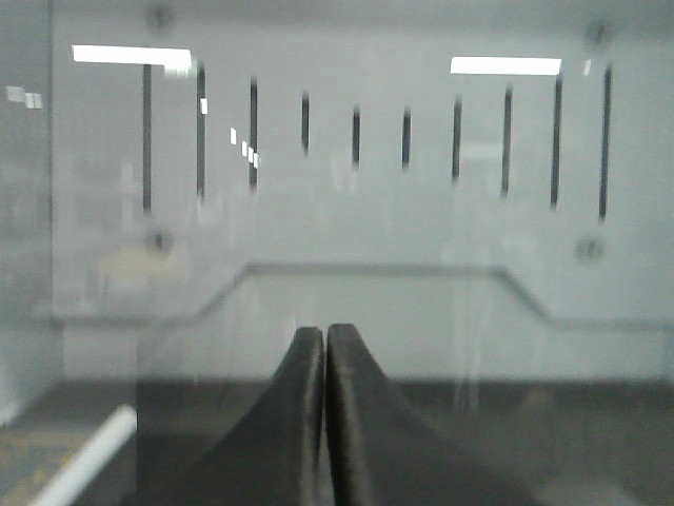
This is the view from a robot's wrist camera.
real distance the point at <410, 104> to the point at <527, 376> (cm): 61.0
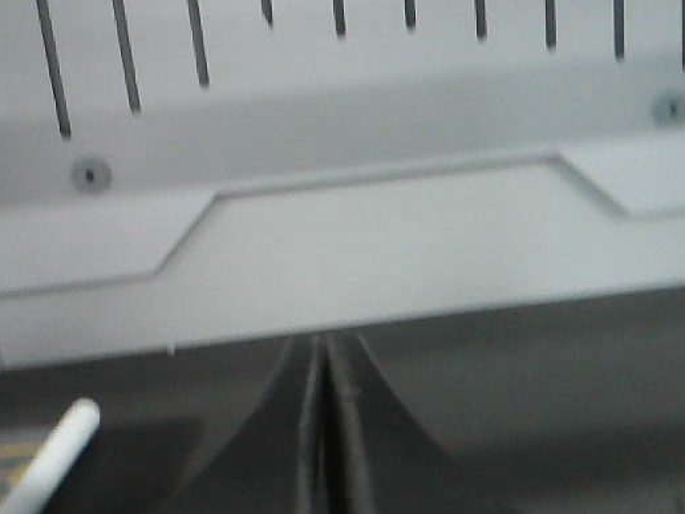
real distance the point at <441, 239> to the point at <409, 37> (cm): 30.7
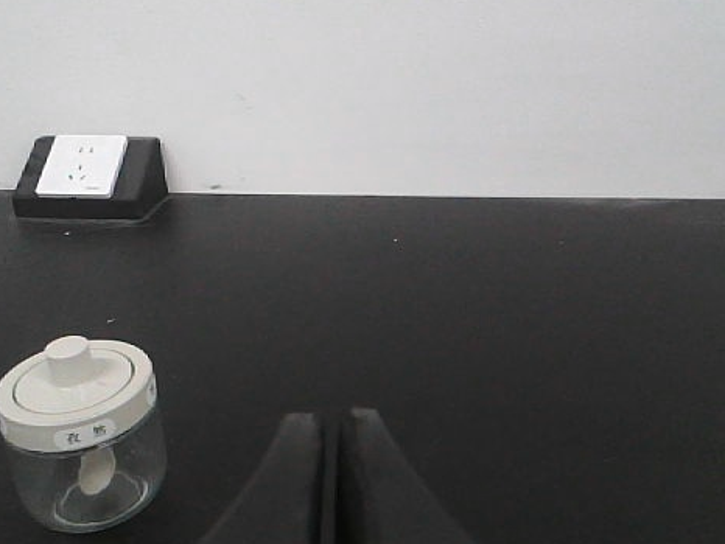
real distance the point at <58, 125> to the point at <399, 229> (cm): 42.3
